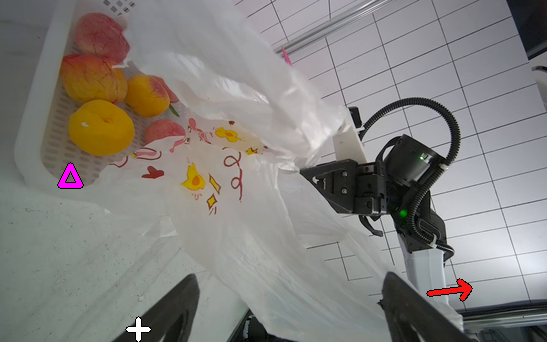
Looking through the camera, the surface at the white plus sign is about 6.3 cm away.
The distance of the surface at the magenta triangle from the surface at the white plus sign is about 31.7 cm.
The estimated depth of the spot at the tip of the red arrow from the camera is 61.7 cm.
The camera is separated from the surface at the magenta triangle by 26.2 cm.
